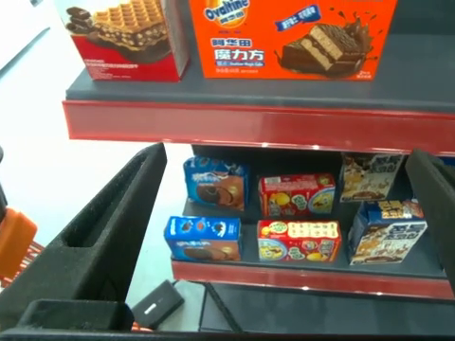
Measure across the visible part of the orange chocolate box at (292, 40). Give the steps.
True size: about 16.6 cm
Opposite edges: (197, 40), (385, 40)
Apparent size = 385 - 197 = 188 px
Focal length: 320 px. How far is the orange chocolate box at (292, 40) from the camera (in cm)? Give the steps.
Depth = focal length * true size / apparent size = 320 * 16.6 / 188 = 28.3 cm
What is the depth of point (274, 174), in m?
0.63
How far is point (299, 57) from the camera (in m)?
0.29
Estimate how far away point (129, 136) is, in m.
0.31
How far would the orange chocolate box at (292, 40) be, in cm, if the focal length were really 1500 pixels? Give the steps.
Depth = focal length * true size / apparent size = 1500 * 16.6 / 188 = 132.4 cm
